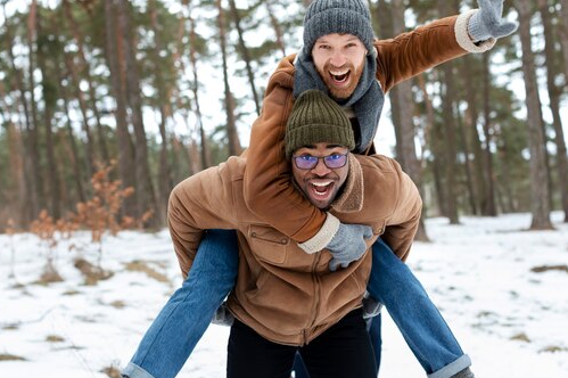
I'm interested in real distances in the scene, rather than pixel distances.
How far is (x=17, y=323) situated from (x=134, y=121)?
9218mm

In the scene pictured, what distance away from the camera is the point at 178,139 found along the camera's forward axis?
33.6 meters

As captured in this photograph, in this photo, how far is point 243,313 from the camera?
7.09 feet

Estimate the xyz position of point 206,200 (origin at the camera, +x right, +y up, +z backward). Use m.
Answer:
(-0.29, -0.05, -2.05)

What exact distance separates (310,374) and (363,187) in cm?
86

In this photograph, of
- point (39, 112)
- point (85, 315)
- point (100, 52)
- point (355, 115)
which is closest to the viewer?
point (355, 115)

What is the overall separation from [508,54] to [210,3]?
11.9m

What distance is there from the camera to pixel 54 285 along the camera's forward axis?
6.24m

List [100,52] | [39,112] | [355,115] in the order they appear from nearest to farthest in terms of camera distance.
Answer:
[355,115], [100,52], [39,112]

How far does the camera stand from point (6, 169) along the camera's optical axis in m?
40.6

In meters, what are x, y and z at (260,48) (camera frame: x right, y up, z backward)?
(-0.89, 5.25, -20.22)

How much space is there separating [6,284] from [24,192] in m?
23.7

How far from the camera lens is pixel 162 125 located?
23786 millimetres

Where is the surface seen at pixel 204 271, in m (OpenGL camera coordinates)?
(-0.31, -0.32, -2.08)

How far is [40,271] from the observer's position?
23.4 feet

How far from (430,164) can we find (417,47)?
2927cm

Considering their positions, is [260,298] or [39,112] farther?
[39,112]

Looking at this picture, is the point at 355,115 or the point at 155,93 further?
the point at 155,93

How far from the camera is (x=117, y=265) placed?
7.60 meters

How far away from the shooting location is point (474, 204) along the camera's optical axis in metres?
22.3

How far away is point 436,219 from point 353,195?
20.5 meters

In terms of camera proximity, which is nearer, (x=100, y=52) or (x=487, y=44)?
(x=487, y=44)

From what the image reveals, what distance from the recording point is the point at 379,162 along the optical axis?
207 centimetres
